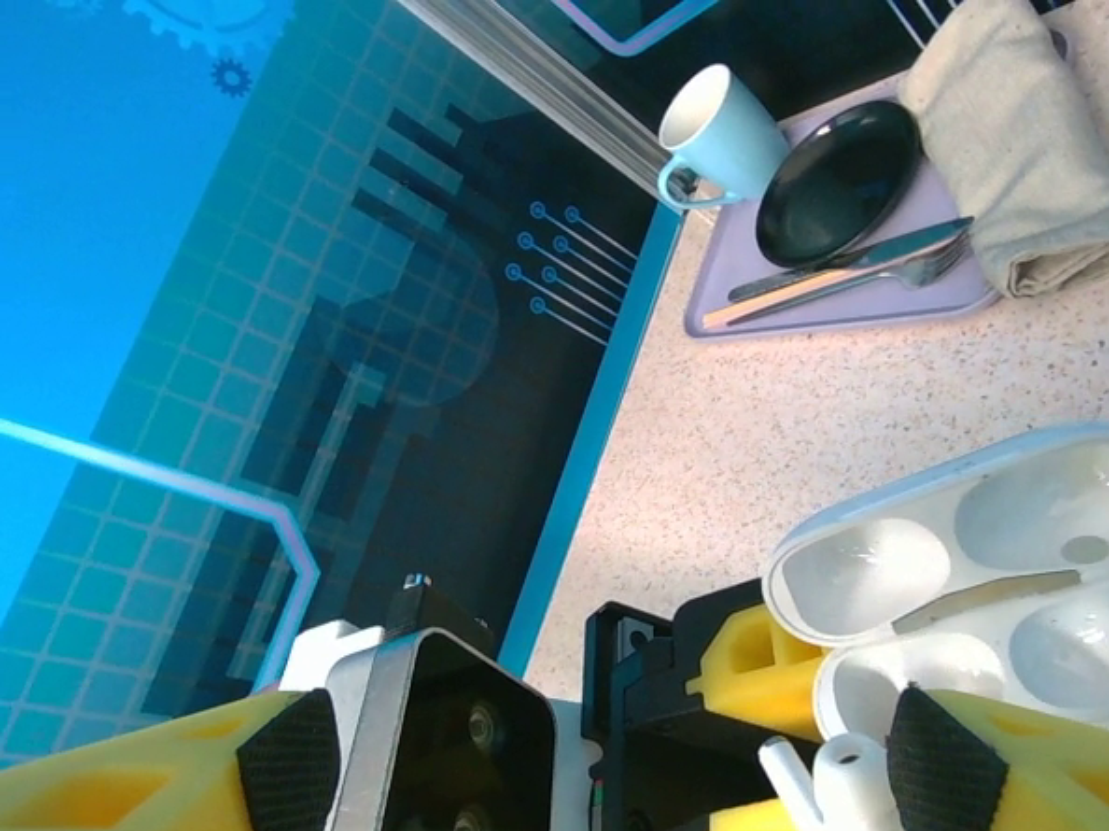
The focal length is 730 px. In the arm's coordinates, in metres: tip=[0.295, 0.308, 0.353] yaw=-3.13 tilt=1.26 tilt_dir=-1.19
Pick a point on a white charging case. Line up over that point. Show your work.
White charging case: pixel (1093, 499)
Going straight down, the gripper lands at: (816, 777)
Error right in the image ≈ 0.052 m
Error up in the image ≈ 0.025 m
Image right, in the arm's axes = (cos(yaw), sin(yaw)) = (cos(-3.13), sin(-3.13)) = (-1.000, -0.012)
Image up, in the arm's axes = (-sin(yaw), cos(yaw)) = (0.012, -1.000)
Move = error right × image right + error up × image up = 0.052 × (-1.000, -0.012) + 0.025 × (0.012, -1.000) = (-0.052, -0.026) m
Target = tip + move = (0.295, 0.308) + (-0.052, -0.026) = (0.243, 0.282) m
Length of the move = √((-0.052)² + (-0.026)²) = 0.058 m
Lined up already (within 0.02 m)? 0.058 ≥ 0.02, so no
